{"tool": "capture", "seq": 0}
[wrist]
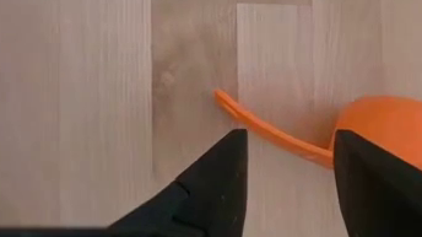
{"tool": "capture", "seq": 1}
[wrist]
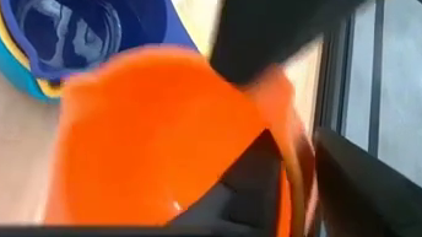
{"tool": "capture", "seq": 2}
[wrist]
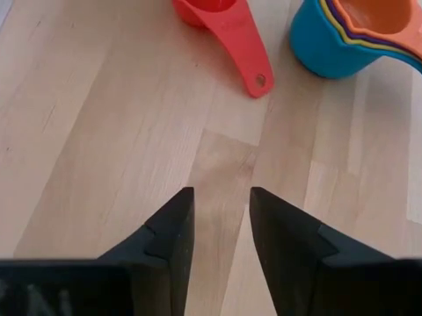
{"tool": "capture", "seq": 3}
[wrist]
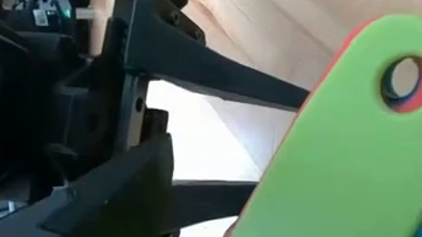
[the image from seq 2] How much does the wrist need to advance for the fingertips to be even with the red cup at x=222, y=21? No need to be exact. 6 in
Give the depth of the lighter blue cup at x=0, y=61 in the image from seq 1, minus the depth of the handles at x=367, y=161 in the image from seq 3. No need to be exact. 4 in
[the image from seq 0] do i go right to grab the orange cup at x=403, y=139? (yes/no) Yes
